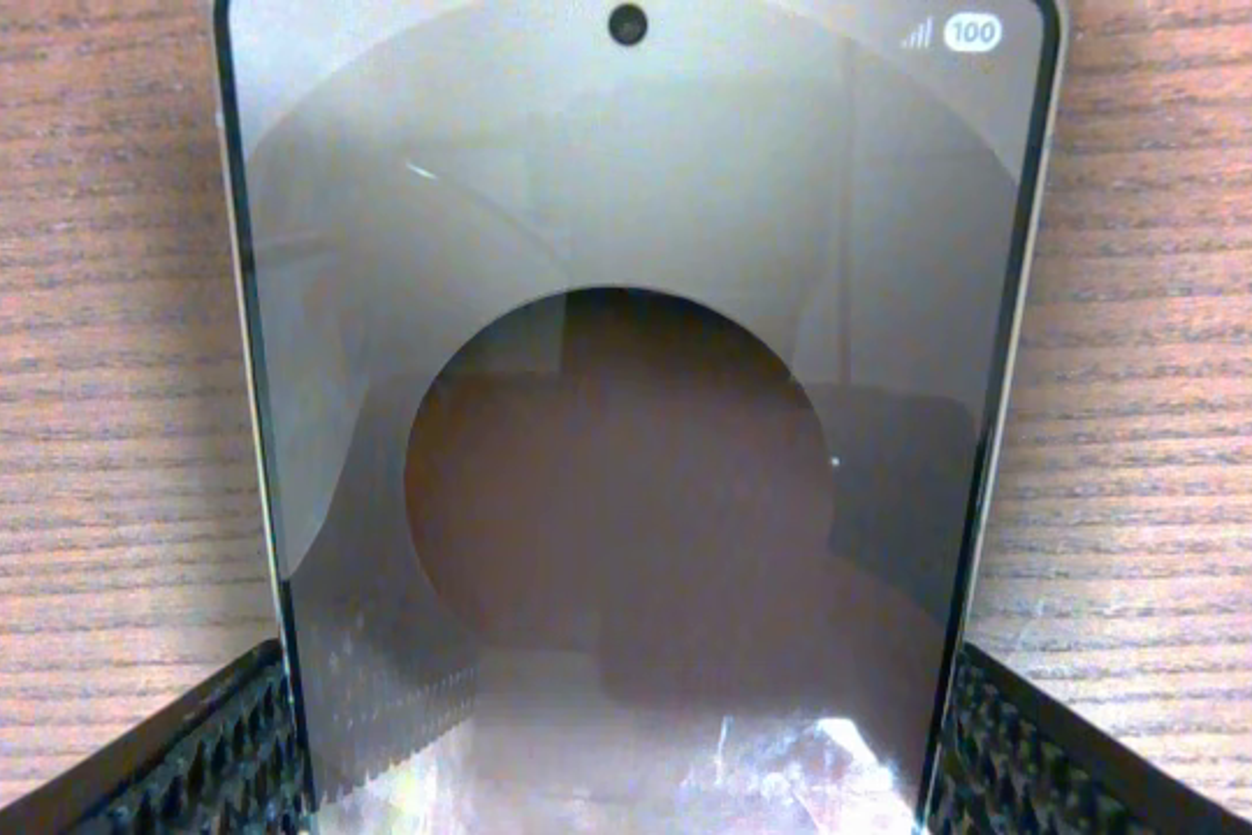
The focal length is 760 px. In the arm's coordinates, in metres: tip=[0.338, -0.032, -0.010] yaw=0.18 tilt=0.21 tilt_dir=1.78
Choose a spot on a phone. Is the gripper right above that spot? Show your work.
Phone: pixel (629, 418)
Where the gripper would land: (627, 685)
Offset right in the picture ≈ 0.001 m
Offset up in the picture ≈ 0.036 m
Picture right, in the arm's axes = (cos(yaw), sin(yaw)) = (cos(0.18), sin(0.18)) = (0.984, 0.179)
Picture up, in the arm's axes = (-sin(yaw), cos(yaw)) = (-0.179, 0.984)
Move = offset right × picture right + offset up × picture up = 0.001 × (0.984, 0.179) + 0.036 × (-0.179, 0.984) = (-0.005, 0.036) m
Target = tip + move = (0.338, -0.032) + (-0.005, 0.036) = (0.333, 0.004) m
Length of the move = √((-0.005)² + 0.036²) = 0.036 m
Lined up (within 0.02 m)? 0.036 ≥ 0.02, so no
